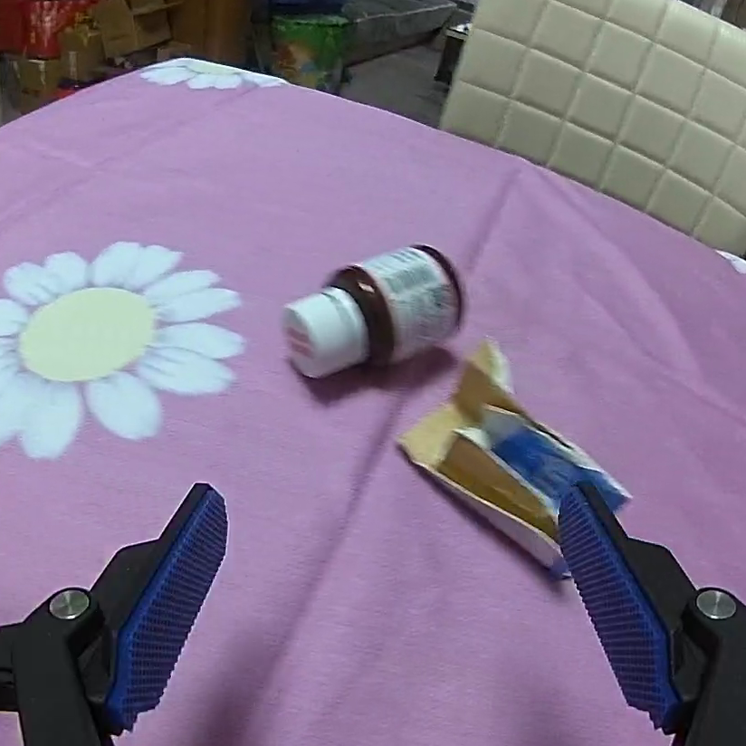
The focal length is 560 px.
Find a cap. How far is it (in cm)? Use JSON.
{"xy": [326, 333], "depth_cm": 20.6}
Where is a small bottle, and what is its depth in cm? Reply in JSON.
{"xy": [386, 309], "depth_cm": 21.1}
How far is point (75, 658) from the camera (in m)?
0.061
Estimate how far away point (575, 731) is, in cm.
14.3
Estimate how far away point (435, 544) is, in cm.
18.6
